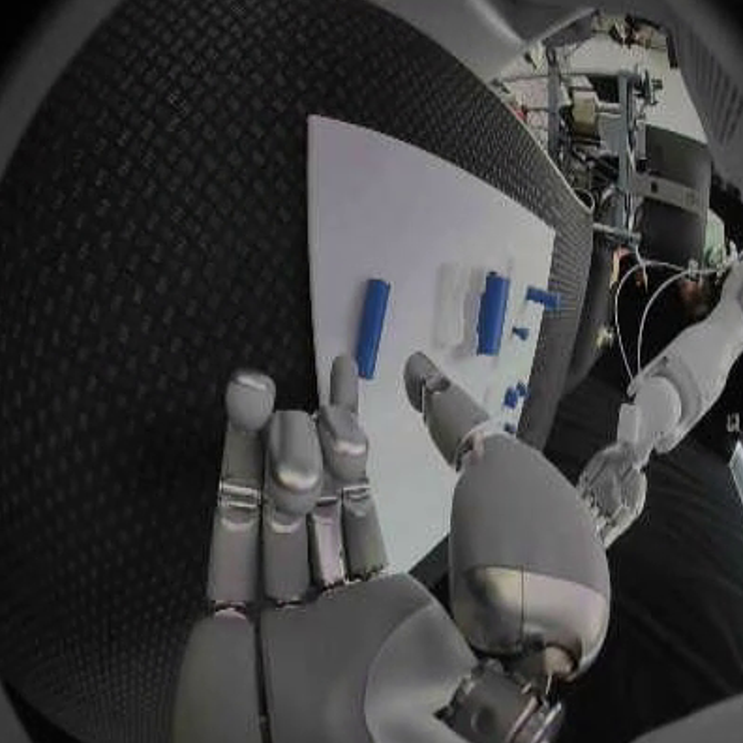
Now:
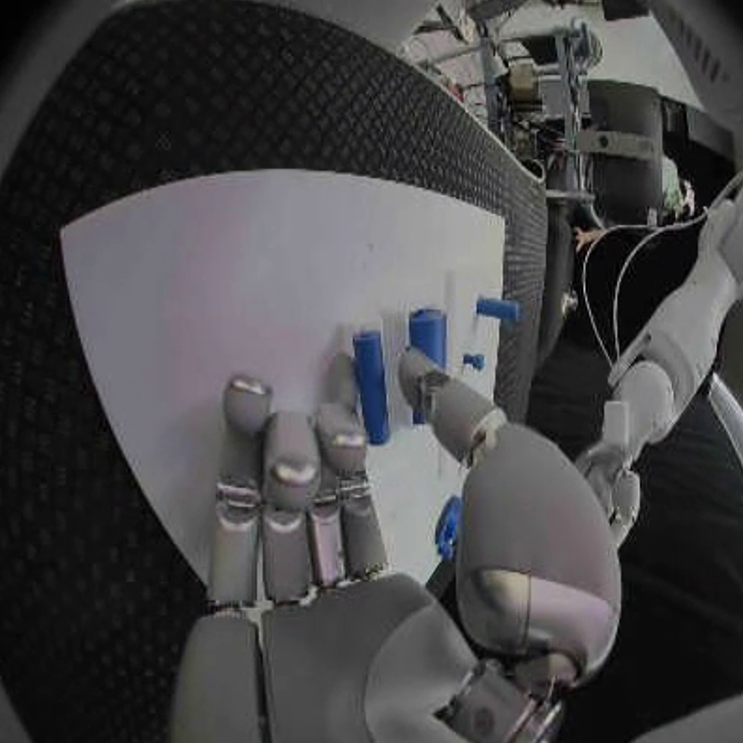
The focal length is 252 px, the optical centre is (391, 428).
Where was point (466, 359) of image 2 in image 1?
[514, 330]
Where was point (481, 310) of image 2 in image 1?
[529, 297]
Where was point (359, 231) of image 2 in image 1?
[462, 206]
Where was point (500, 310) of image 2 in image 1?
[545, 299]
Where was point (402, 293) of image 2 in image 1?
[480, 258]
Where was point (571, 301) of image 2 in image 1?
[607, 336]
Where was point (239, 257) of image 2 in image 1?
[400, 190]
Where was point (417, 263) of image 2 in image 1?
[491, 242]
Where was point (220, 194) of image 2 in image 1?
[396, 148]
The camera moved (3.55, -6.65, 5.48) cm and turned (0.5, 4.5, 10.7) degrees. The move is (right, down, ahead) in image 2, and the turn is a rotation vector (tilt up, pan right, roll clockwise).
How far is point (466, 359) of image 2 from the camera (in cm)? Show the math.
In image 1: (514, 330)
Lens distortion: too large to triangulate
Depth by eye ≈ 24.2 cm
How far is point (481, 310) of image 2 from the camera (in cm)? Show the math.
In image 1: (529, 297)
Lens distortion: too large to triangulate
Depth by eye ≈ 24.0 cm
